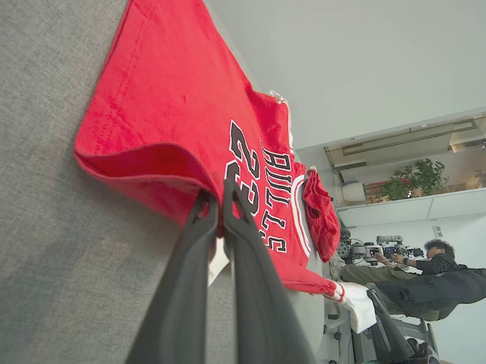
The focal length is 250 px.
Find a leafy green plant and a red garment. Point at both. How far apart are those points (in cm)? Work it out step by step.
Leafy green plant: pixel (417, 181), depth ≈ 376.7 cm
Red garment: pixel (319, 206), depth ≈ 49.3 cm
Gap in the image plane ≈ 300.0 cm
Depth gap = 376.7 - 49.3 = 327.4 cm
Distance = √(gap in the image plane² + depth gap²) = √(300.0² + 327.4²) = 444.1 cm
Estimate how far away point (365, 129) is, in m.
0.887
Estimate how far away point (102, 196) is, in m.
0.137
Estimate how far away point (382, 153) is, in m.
3.658
